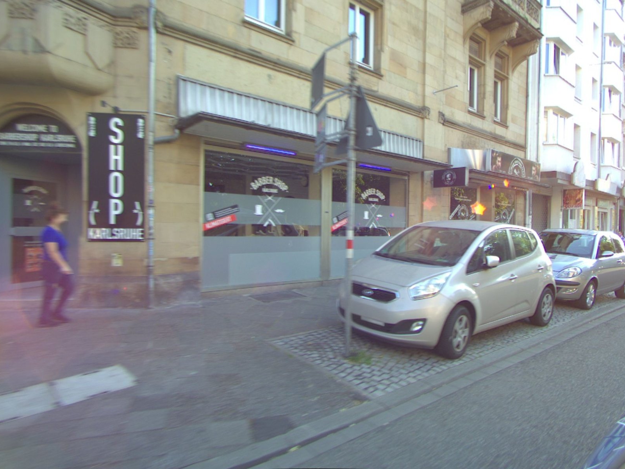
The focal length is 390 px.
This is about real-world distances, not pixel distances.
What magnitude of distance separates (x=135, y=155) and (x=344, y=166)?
15.1 feet

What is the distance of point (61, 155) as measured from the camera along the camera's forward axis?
6.84 meters

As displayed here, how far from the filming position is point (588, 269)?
7328 millimetres

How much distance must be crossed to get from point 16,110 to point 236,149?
3500 millimetres

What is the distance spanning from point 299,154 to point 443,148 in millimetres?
5406

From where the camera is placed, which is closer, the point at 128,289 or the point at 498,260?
the point at 498,260

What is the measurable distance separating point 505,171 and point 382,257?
28.4 feet

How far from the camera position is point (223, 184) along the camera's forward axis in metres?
13.8

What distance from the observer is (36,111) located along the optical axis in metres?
6.32

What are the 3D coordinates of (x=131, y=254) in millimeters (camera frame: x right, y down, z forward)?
(-2951, 310, 6370)

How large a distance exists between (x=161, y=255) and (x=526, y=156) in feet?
39.2

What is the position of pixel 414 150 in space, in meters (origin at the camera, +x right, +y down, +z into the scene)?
(2.80, -2.22, 10.57)

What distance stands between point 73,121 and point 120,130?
708mm

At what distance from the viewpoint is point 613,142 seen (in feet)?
70.6

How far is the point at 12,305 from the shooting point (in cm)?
615

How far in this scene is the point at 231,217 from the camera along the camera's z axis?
738 centimetres

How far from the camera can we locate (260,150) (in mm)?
7732

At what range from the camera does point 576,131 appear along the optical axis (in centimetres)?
1891

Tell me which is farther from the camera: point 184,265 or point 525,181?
point 525,181

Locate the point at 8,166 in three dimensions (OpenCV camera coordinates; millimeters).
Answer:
(-5274, -1133, 6798)

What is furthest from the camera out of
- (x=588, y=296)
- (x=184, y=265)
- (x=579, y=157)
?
(x=579, y=157)

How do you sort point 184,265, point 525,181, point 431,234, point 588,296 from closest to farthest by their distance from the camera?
point 431,234 → point 184,265 → point 588,296 → point 525,181

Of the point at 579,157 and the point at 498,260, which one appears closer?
the point at 498,260
